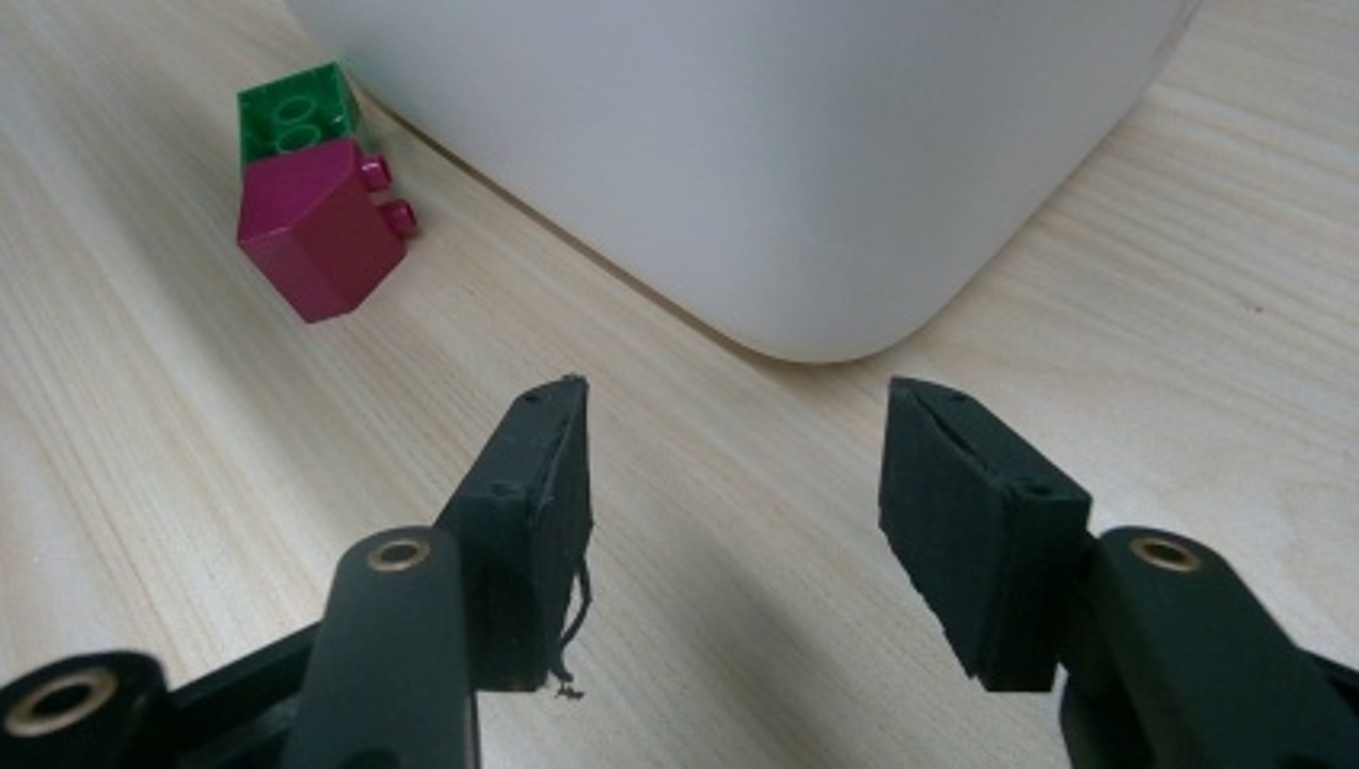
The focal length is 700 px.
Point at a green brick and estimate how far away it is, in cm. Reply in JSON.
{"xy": [299, 110], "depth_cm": 21.2}
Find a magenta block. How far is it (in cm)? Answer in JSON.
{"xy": [322, 235], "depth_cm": 17.4}
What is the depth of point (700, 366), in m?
0.168
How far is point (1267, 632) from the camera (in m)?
0.055
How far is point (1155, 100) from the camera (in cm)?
20.1
